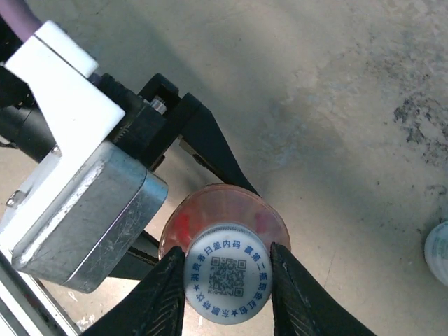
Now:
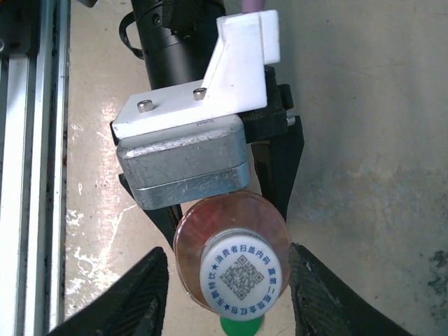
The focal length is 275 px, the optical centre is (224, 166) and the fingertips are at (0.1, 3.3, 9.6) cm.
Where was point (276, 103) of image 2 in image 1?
[135, 102]
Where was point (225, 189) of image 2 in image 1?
[148, 215]
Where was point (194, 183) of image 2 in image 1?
[114, 232]
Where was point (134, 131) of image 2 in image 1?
[19, 233]
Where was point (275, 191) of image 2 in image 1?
[222, 171]
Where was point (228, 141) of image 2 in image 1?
[109, 173]
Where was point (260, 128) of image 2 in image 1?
[137, 136]
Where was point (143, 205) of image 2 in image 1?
[86, 290]
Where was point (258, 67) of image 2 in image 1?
[84, 84]
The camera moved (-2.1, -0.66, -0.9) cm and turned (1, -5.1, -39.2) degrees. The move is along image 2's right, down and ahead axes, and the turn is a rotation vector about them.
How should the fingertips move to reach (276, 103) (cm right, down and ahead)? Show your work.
Same point in image 1: (135, 102)
Lens distortion: small
Without the rotation = (135, 102) rotated by (-1, 5.1, 39.2) degrees = (217, 75)
Shift in x = 217 − 276 = -59 px
Pixels from centre = 217 − 224 = -7 px
Depth = (focal length × move right − pixels from centre × move ahead) / shift = (275 × (-2.1) − (-7) × (-0.9)) / (-59) = (-577.5 − 6.3) / (-59) = -583.8 / (-59) = 9.9 cm
Right of the camera = (x − centre x) × depth / focal length = (276 − 224) × 9.9 / 275 = 1.9 cm
Down from the camera = (y − centre y) × depth / focal length = (103 − 166) × 9.9 / 275 = -2.3 cm
Offset = (right, down, depth) − fingertips = (1.9, -2.3, 9.9) − (0.1, 3.3, 9.6) = (1.8, -5.6, 0.3) cm
Between the fingers? no
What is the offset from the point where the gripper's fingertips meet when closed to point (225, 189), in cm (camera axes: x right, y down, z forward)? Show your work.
Same point in image 1: (148, 215)
Lens distortion: small
Without the rotation = (148, 215) rotated by (-1, 5.1, 39.2) degrees = (157, 168)
Shift in x = 157 − 225 = -68 px
Pixels from centre = 157 − 224 = -67 px
Depth = (focal length × move right − pixels from centre × move ahead) / shift = (275 × (-2.1) − (-67) × (-0.9)) / (-68) = (-577.5 − 60.3) / (-68) = -637.8 / (-68) = 9.4 cm
Right of the camera = (x − centre x) × depth / focal length = (225 − 224) × 9.4 / 275 = 0.0 cm
Down from the camera = (y − centre y) × depth / focal length = (189 − 166) × 9.4 / 275 = 0.8 cm
Offset = (right, down, depth) − fingertips = (0.0, 0.8, 9.4) − (0.1, 3.3, 9.6) = (-0.1, -2.5, -0.2) cm
Between the fingers? no
